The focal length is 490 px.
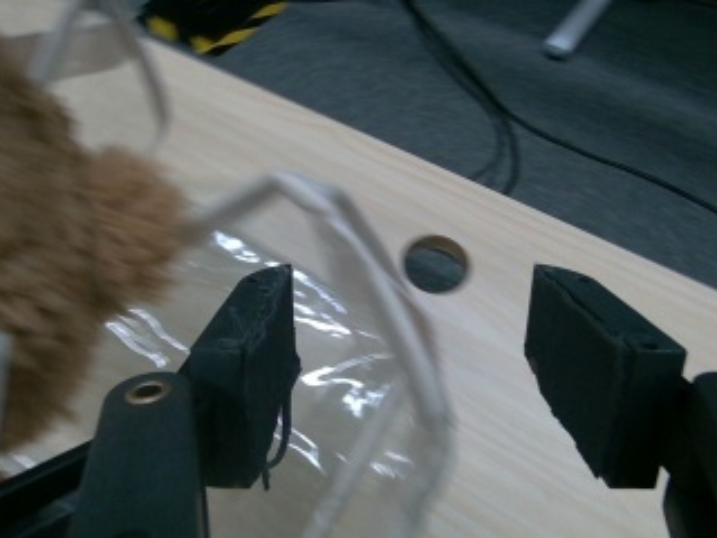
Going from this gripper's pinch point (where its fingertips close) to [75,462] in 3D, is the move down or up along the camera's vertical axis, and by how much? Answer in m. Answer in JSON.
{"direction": "down", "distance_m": 0.020}

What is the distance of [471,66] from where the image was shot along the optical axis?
1454mm

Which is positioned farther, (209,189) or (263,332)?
(209,189)

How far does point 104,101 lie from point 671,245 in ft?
3.92

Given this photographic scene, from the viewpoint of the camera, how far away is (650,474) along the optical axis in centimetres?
7.3

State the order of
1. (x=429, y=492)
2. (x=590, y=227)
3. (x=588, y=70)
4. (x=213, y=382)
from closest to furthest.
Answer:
(x=213, y=382)
(x=429, y=492)
(x=590, y=227)
(x=588, y=70)

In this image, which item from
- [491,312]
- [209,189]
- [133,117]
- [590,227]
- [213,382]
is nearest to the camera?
[213,382]

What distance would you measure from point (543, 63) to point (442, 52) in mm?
308

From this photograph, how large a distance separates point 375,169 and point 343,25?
1.34 meters

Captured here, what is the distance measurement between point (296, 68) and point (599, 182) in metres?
0.90

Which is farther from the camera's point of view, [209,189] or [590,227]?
[590,227]

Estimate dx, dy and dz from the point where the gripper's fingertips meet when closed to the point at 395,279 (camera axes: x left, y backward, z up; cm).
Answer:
(-1.5, -23.1, -0.1)

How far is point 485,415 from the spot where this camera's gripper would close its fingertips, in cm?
21.1

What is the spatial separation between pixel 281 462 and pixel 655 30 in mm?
1877

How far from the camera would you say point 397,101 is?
1364 mm

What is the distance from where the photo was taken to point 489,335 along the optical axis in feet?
1.06

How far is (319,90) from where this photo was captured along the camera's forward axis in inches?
54.45

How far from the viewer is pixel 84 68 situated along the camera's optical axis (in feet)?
1.50

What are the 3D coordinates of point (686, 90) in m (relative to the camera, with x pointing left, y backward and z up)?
(-0.979, -1.418, 0.531)

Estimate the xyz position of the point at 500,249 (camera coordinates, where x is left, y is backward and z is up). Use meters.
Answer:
(-0.105, -0.358, 0.014)

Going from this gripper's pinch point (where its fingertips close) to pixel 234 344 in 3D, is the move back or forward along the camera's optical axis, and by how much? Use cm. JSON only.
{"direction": "back", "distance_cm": 4.0}

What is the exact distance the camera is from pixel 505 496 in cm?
27.1

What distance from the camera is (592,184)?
122.4 cm

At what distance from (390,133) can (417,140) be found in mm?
75

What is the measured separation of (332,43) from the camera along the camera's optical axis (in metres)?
1.50

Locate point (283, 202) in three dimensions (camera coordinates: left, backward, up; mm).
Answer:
(58, -378, 51)
